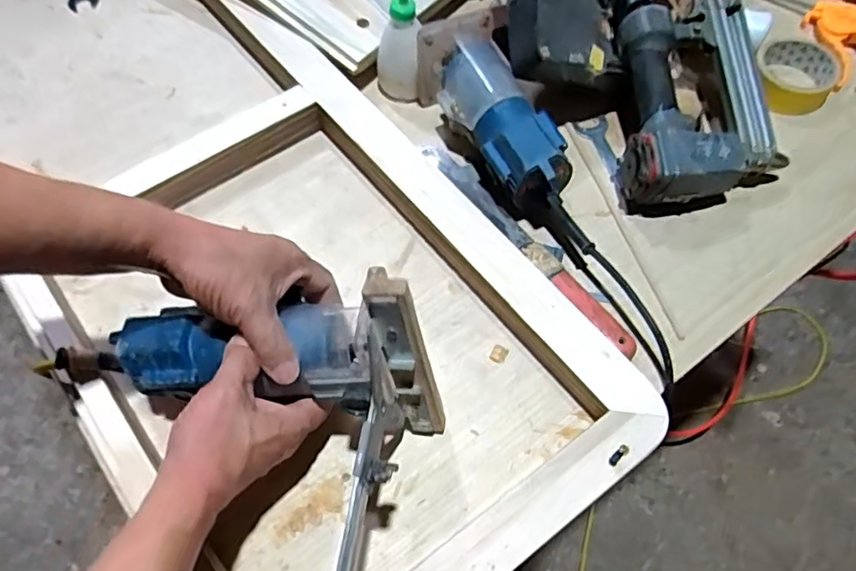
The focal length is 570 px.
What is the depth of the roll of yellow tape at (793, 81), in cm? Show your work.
Edge pixels: (758, 70), (840, 70)
Real span: about 9.4 cm
Span in pixels = 840 - 758 = 82 px
Distance from the camera = focal length * real span / span in pixels = 570 * 9.4 / 82 = 65.3 cm
